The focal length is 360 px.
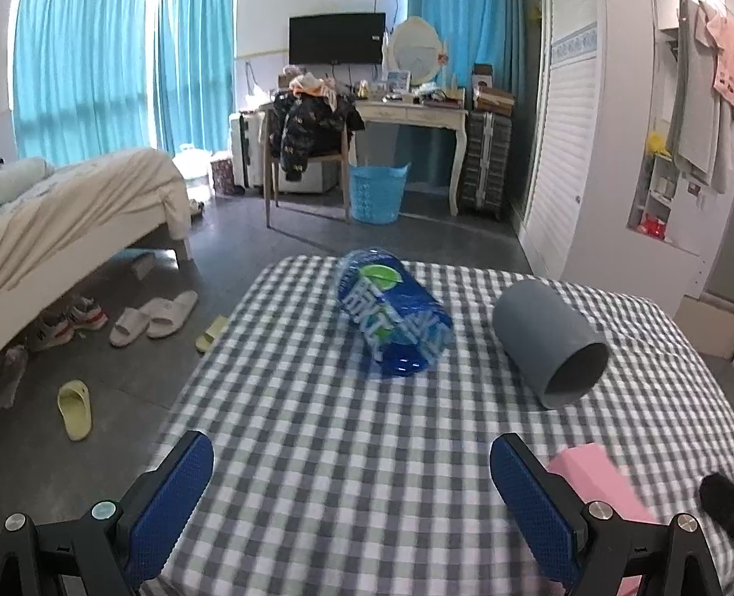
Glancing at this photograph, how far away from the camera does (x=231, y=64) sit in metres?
2.540

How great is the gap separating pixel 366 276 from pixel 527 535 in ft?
0.800

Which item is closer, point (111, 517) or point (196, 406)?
point (111, 517)

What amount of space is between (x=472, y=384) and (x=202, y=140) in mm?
3527

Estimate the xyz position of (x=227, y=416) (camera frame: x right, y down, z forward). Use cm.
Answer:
(-10.3, 8.5, 23.9)

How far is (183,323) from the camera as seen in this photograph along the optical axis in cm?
118.2

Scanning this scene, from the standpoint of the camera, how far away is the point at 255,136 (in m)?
2.354

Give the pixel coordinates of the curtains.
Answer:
[91,49]

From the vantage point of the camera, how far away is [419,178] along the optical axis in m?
2.615

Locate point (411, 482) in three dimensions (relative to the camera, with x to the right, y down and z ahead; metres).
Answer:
(0.029, 0.115, 0.203)

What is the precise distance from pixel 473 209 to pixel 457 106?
71.1cm

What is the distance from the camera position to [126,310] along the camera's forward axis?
3.777 ft

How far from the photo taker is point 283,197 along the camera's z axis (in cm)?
250.6

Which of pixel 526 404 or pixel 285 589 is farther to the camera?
pixel 526 404

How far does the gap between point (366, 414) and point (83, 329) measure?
1421 mm

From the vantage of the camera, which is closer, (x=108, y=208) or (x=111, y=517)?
(x=111, y=517)

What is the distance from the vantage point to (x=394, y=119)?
207.6cm

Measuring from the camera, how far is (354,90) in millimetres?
2317
